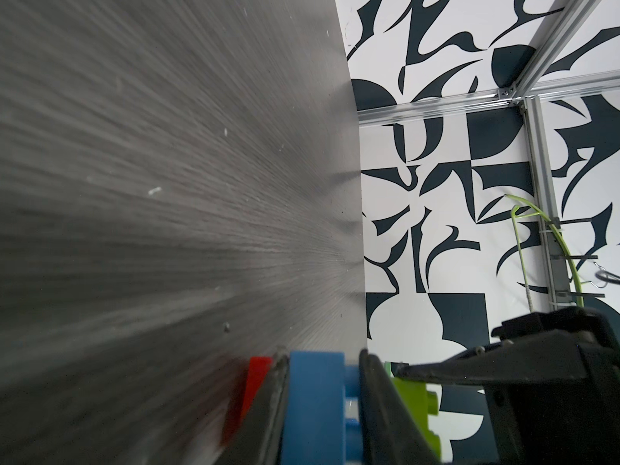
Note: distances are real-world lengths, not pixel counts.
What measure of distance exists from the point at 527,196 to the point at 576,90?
0.271 meters

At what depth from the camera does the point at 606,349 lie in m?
0.114

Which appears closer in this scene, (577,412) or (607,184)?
(577,412)

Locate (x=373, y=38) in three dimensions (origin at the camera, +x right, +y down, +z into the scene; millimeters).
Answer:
(131, -373, 516)

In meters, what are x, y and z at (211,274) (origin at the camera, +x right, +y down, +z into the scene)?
(-0.033, 0.013, 0.091)

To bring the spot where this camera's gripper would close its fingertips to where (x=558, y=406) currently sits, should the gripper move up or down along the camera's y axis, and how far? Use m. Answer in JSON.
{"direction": "down", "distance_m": 0.032}

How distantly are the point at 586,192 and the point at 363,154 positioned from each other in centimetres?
54.6

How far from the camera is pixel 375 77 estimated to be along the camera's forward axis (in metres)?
0.620

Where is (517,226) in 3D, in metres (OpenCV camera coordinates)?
(0.517, -0.015, 0.624)

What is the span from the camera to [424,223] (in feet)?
2.269

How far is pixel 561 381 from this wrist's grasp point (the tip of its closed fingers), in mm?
109

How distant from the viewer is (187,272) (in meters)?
0.080

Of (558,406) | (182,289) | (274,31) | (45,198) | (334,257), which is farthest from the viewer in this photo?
(334,257)

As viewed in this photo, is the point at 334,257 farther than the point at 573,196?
No

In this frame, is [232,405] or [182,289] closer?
[182,289]

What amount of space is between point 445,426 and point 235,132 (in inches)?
30.64

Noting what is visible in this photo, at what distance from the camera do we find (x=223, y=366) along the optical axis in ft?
0.315

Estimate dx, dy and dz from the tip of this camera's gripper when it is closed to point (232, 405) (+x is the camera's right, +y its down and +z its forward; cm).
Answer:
(-3.3, 1.3, 0.4)

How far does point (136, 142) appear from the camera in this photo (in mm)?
64

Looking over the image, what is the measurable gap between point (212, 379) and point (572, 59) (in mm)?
875

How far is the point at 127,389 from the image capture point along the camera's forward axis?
6.1 cm

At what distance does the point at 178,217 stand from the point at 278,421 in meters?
0.059

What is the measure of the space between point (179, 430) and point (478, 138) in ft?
2.741

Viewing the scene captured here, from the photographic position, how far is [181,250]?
7.8 centimetres

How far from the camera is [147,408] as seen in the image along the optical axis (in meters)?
0.066

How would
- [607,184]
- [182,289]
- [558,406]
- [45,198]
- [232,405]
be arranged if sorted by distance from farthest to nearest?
[607,184], [558,406], [232,405], [182,289], [45,198]

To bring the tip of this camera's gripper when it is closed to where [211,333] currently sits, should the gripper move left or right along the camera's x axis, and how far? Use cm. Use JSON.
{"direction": "left", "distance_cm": 3.7}
